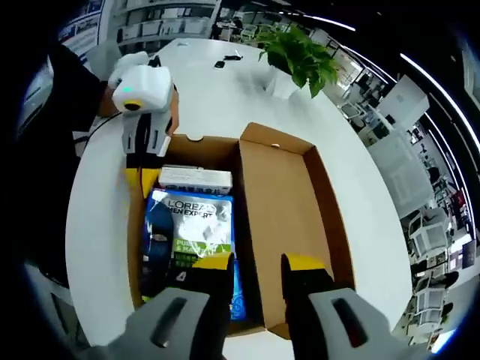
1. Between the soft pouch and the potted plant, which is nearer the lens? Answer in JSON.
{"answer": "soft pouch"}
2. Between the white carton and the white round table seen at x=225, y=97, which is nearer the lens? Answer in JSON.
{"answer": "white carton"}
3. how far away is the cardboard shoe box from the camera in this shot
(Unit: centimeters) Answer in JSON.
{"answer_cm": 26.3}
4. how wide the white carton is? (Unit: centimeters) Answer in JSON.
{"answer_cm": 3.8}
